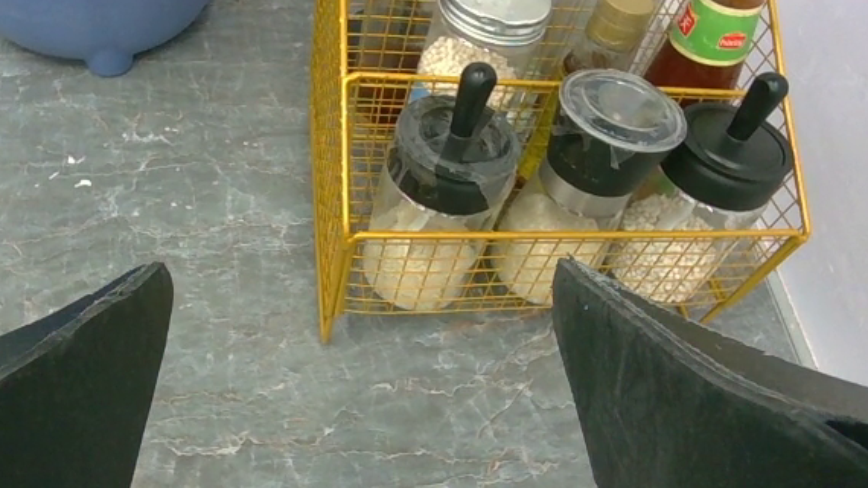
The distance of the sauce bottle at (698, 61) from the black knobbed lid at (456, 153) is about 16.3 centimetres.
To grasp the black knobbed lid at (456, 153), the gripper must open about 6.2 centimetres.
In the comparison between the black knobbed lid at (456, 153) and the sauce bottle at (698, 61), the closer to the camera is the black knobbed lid.
